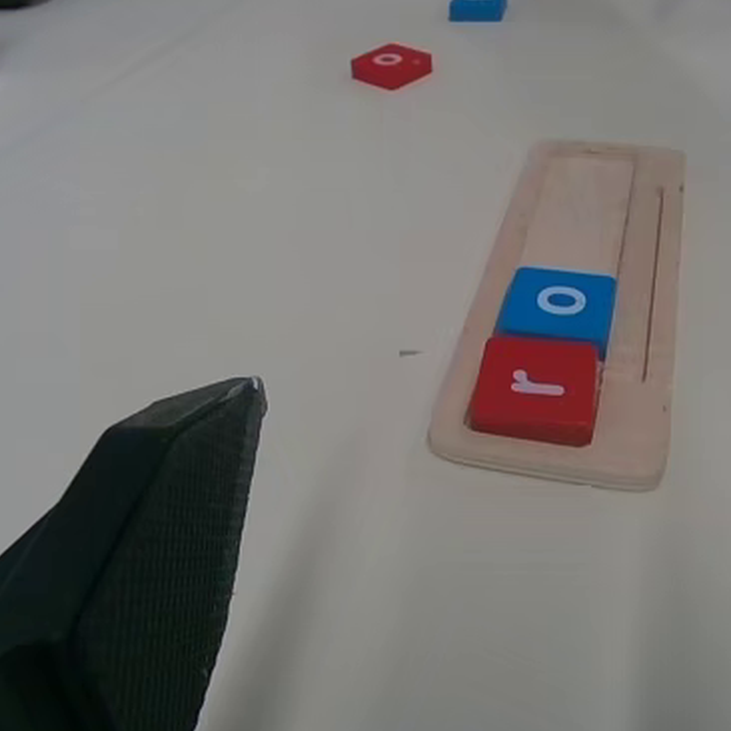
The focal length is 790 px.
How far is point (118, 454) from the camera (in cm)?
7.4
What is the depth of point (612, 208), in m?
0.270
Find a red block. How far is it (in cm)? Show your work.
Location: (536, 384)
Edge pixels: (475, 386), (597, 395)
Span in pixels = sqrt((597 - 475)**2 + (395 - 386)**2) = 122 px
Real span ~ 3.0 cm
Depth = focal length * real span / span in pixels = 790 * 3.0 / 122 = 19.4 cm
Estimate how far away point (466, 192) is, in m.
0.286
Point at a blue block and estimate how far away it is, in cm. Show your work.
Location: (554, 304)
Edge pixels: (508, 294), (611, 318)
Span in pixels = sqrt((611 - 508)**2 + (318 - 294)**2) = 106 px
Real span ~ 2.9 cm
Depth = focal length * real span / span in pixels = 790 * 2.9 / 106 = 21.6 cm
